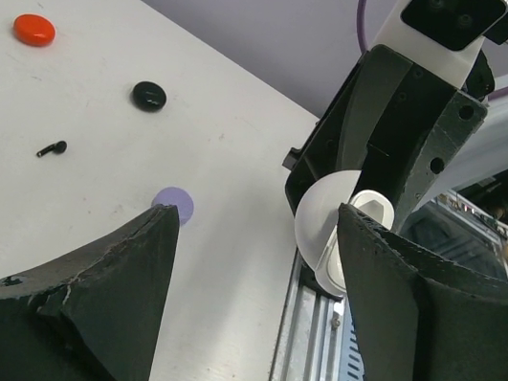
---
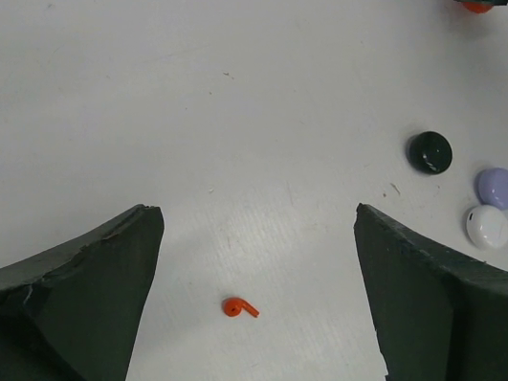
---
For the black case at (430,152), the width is 49 mm.
